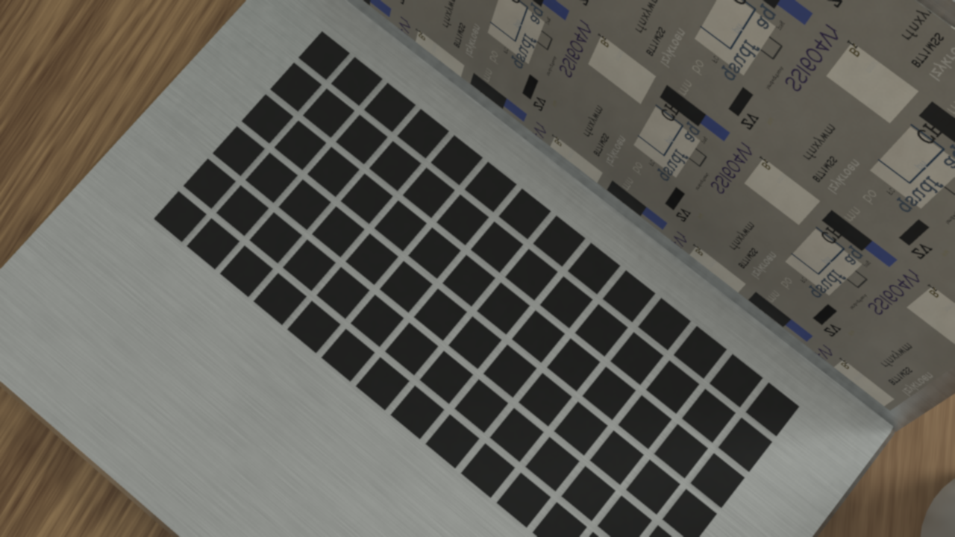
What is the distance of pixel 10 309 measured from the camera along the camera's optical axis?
22.22 inches

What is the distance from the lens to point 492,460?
551 millimetres

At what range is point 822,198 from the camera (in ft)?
1.577

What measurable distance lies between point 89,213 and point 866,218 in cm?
32.2

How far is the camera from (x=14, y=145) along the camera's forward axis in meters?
0.592

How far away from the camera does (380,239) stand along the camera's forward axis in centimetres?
57.1

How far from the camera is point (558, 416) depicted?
1.823 feet

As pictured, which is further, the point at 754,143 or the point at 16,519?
the point at 16,519

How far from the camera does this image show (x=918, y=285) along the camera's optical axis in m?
0.481

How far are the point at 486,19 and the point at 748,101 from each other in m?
0.121

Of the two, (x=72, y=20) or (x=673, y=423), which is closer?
(x=673, y=423)

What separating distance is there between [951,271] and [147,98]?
1.146ft

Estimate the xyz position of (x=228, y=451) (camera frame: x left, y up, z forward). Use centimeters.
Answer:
(10.3, -7.6, 55.2)

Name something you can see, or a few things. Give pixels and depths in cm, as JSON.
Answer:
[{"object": "laptop", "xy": [506, 269], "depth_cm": 56.9}]

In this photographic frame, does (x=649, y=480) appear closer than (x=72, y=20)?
Yes

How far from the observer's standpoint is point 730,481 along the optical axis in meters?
0.549

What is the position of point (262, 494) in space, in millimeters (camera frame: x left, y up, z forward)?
(88, -93, 549)

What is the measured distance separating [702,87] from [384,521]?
0.218 m
